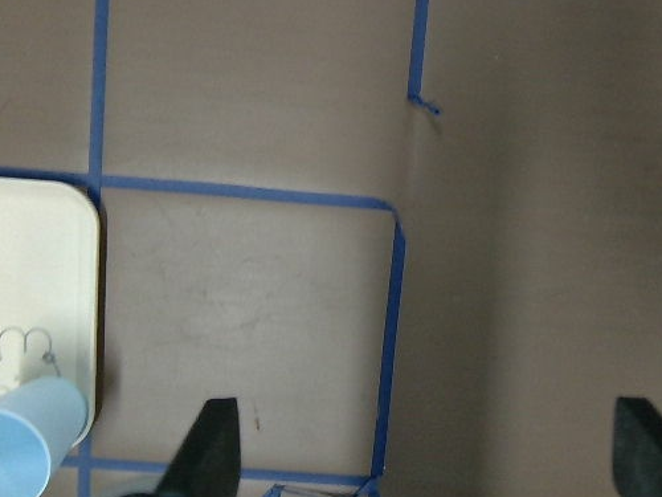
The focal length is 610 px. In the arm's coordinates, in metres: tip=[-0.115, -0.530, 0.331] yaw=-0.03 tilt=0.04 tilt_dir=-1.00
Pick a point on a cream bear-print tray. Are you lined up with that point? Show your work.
Cream bear-print tray: pixel (27, 232)
Where the gripper would land: (391, 203)
Offset right in the picture ≈ -0.290 m
Offset up in the picture ≈ -0.019 m
Picture right, in the arm's axes = (cos(yaw), sin(yaw)) = (cos(-0.03), sin(-0.03)) = (1.000, -0.030)
Picture up, in the arm's axes = (-sin(yaw), cos(yaw)) = (0.030, 1.000)
Move = offset right · picture right + offset up · picture up = -0.290 · (1.000, -0.030) + (-0.019) · (0.030, 1.000) = (-0.291, -0.010) m
Target = tip + move = (-0.115, -0.530) + (-0.291, -0.010) = (-0.406, -0.540) m
Length of the move = √((-0.291)² + (-0.010)²) = 0.291 m
Lined up (within 0.02 m)? 0.291 ≥ 0.02, so no
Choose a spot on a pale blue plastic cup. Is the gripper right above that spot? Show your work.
Pale blue plastic cup: pixel (15, 439)
Where the gripper would land: (391, 203)
Offset right in the picture ≈ -0.279 m
Offset up in the picture ≈ -0.161 m
Picture right, in the arm's axes = (cos(yaw), sin(yaw)) = (cos(-0.03), sin(-0.03)) = (1.000, -0.030)
Picture up, in the arm's axes = (-sin(yaw), cos(yaw)) = (0.030, 1.000)
Move = offset right · picture right + offset up · picture up = -0.279 · (1.000, -0.030) + (-0.161) · (0.030, 1.000) = (-0.284, -0.153) m
Target = tip + move = (-0.115, -0.530) + (-0.284, -0.153) = (-0.399, -0.683) m
Length of the move = √((-0.284)² + (-0.153)²) = 0.323 m
Lined up (within 0.02 m)? 0.323 ≥ 0.02, so no
